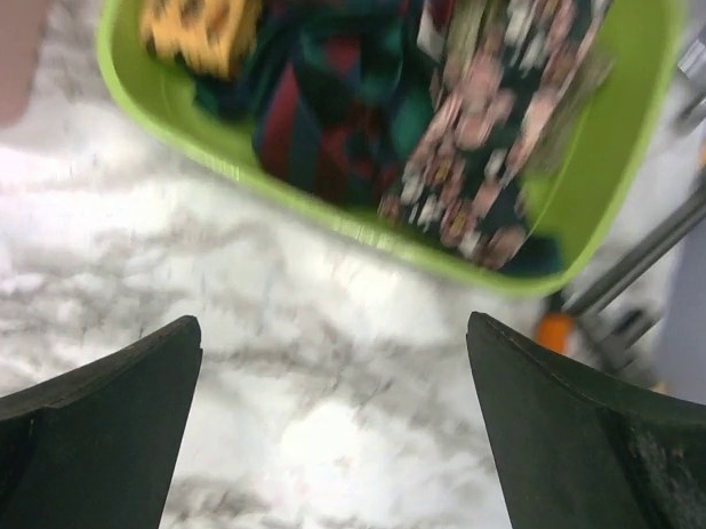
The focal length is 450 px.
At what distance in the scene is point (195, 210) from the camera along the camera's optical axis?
348mm

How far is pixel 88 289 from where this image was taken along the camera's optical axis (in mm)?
336

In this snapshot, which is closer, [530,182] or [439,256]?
[439,256]

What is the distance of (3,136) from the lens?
32.8 centimetres

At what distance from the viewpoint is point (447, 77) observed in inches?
11.70

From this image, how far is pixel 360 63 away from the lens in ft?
0.946

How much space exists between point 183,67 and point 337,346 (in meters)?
0.233

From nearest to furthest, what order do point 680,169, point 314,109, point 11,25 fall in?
point 314,109 < point 11,25 < point 680,169

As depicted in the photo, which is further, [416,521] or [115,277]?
[416,521]

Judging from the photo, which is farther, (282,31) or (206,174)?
(206,174)

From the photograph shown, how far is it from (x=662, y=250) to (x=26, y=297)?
0.518m

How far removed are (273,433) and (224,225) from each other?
0.555 ft

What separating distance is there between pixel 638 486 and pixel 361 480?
1.112ft

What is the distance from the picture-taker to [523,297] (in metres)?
0.387

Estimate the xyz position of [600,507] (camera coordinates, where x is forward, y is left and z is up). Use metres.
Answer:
(0.071, -0.040, -0.039)

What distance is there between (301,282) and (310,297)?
14mm

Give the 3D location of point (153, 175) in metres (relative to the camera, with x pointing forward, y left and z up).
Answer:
(0.343, 0.154, 0.069)

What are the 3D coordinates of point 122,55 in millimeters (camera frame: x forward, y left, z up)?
(275, 143, 130)

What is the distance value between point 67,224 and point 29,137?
0.070 m

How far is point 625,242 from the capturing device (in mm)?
399

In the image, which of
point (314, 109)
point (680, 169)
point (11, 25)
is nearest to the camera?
point (314, 109)

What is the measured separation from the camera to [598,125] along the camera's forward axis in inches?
13.97

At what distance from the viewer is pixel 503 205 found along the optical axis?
1.065 feet
